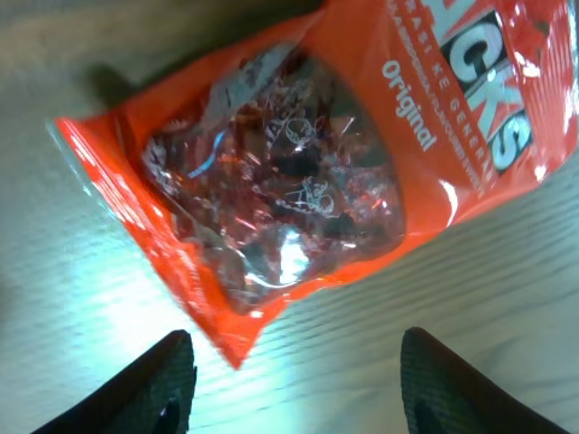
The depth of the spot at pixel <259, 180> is 11.9 cm.
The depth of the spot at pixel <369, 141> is 11.8 cm.
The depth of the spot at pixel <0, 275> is 14.9 cm.
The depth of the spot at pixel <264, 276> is 13.2 cm.
